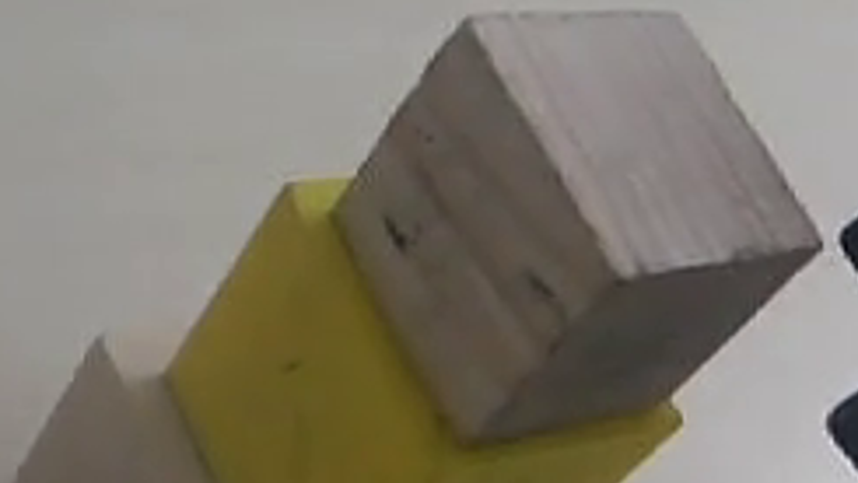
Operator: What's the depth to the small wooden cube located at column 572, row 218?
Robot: 254 millimetres
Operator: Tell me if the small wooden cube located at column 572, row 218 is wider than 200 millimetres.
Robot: no
